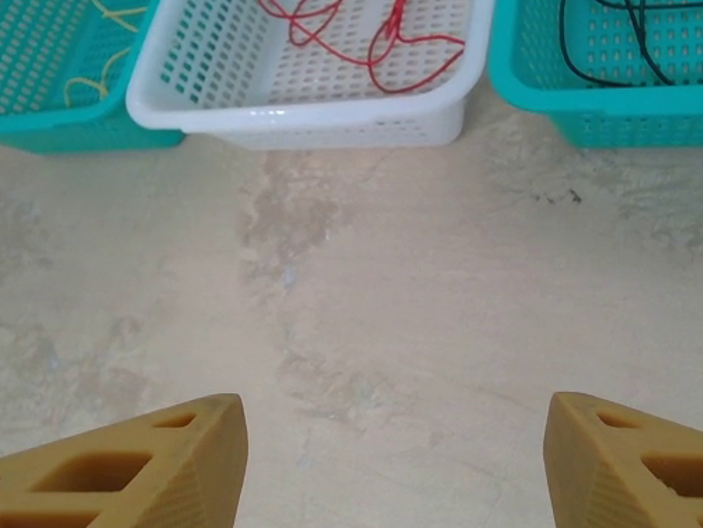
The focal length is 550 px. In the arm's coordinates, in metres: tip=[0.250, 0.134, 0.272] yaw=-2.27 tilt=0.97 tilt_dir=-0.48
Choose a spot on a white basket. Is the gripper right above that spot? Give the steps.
White basket: pixel (219, 72)
Spot straight below the gripper: (540, 474)
Offset right in the image ~ -0.224 m
Offset up in the image ~ 0.308 m
Image right, in the arm's axes = (cos(yaw), sin(yaw)) = (cos(-2.27), sin(-2.27)) = (-0.644, -0.765)
Image up, in the arm's axes = (-sin(yaw), cos(yaw)) = (0.765, -0.644)
Move = offset right * image right + offset up * image up = -0.224 * (-0.644, -0.765) + 0.308 * (0.765, -0.644) = (0.380, -0.027) m
Target = tip + move = (0.250, 0.134) + (0.380, -0.027) = (0.630, 0.107) m
Distance to move = sqrt(0.380**2 + (-0.027)**2) = 0.381 m
Lined up (within 0.02 m)? 0.381 >= 0.02, so no
